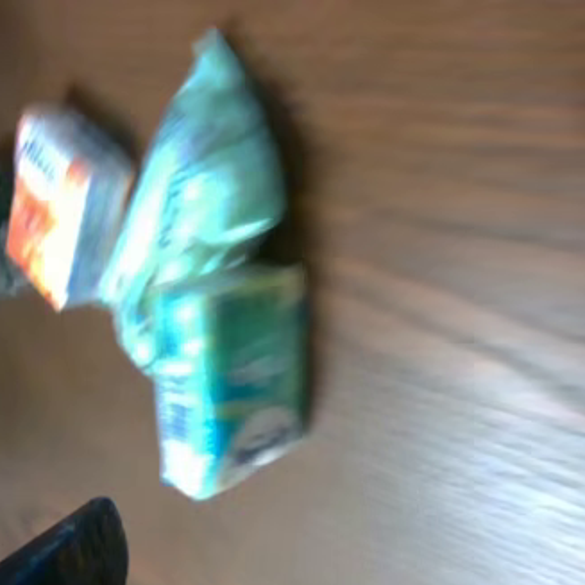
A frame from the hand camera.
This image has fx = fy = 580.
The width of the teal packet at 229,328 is 0.05 meters.
